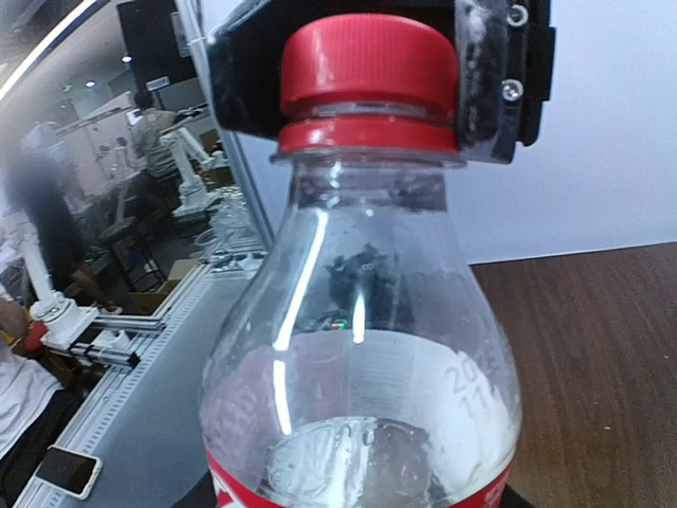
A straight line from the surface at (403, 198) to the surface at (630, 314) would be 572 millimeters long.
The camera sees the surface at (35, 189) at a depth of 2027 millimeters.
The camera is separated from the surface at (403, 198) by 61 millimeters.
